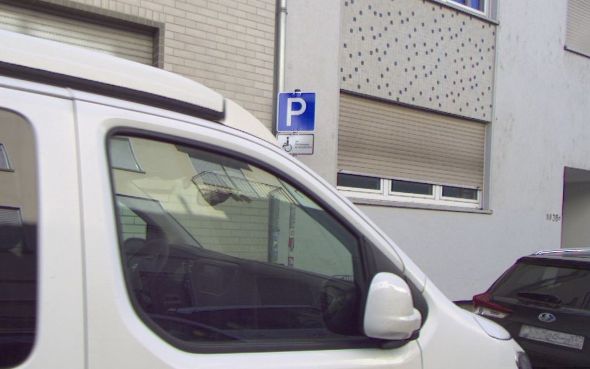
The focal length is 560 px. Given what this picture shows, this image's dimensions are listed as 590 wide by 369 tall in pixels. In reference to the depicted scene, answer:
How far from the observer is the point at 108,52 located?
141cm

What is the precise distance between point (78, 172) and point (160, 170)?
1.35 feet

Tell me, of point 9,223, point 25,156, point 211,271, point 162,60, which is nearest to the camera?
point 9,223

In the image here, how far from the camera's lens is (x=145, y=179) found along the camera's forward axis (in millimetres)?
1400

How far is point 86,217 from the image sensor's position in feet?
3.52

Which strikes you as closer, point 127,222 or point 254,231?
point 127,222

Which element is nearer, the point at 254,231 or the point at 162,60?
the point at 162,60

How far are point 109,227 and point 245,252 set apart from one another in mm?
413

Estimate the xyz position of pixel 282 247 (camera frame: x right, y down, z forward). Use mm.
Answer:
(-39, 180, 1667)

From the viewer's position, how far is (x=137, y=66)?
1398mm

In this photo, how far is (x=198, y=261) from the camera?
1.50 meters

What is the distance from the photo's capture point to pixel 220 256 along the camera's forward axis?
1512mm

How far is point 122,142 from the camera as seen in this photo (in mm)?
1410

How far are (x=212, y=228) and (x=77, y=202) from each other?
1.32ft

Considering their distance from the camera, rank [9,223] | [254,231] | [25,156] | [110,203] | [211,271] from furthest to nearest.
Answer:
[254,231]
[211,271]
[110,203]
[25,156]
[9,223]

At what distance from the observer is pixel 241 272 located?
1.46 metres

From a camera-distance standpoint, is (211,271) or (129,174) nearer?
(129,174)

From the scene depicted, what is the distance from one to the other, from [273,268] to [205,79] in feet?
1.80

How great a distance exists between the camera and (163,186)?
148 centimetres

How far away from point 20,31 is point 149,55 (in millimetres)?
317

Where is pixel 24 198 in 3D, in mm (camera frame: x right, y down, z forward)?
(-624, 28, 1226)

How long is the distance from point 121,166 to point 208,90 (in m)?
0.30

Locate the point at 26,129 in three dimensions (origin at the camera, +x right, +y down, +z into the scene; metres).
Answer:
(-0.63, -0.13, 1.26)
